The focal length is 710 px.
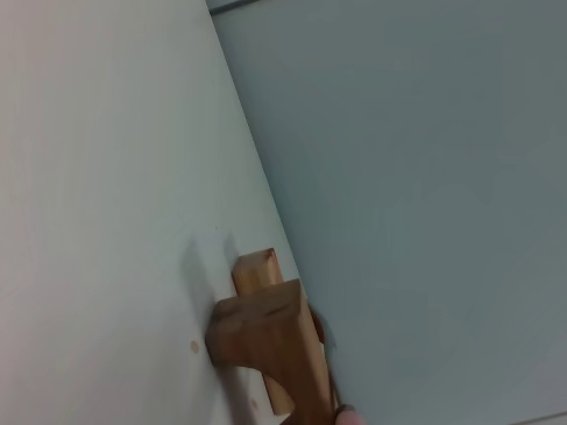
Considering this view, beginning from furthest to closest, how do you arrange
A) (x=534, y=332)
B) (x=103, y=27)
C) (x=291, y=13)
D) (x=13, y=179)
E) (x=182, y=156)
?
(x=534, y=332)
(x=291, y=13)
(x=182, y=156)
(x=103, y=27)
(x=13, y=179)

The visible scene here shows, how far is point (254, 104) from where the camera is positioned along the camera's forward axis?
1.614ft

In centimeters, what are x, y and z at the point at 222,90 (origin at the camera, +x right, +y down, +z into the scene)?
(-3.6, -7.3, 41.7)

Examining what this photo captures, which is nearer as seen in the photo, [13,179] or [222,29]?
[13,179]

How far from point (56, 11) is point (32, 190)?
59 millimetres

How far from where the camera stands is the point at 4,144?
0.394ft

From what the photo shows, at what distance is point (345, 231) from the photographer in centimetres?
53.4

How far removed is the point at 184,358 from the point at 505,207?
1.275 ft

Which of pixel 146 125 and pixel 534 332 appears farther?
pixel 534 332

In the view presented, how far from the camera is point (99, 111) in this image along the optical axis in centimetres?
17.6

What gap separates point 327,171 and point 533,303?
193 mm

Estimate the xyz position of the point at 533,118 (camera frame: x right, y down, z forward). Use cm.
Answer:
(17.3, -6.5, 49.5)

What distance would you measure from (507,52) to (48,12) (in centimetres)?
38.1

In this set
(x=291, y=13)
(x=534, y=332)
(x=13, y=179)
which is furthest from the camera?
(x=534, y=332)

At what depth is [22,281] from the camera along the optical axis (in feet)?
0.371

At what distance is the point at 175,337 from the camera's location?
184mm

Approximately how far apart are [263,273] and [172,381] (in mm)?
109

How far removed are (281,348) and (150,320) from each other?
4.9 centimetres

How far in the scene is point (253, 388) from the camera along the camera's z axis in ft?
0.851

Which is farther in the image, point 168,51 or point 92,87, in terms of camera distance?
point 168,51

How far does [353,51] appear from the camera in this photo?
476mm

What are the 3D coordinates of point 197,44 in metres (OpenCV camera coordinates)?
(-0.045, -0.088, 0.369)

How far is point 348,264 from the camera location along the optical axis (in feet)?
1.789
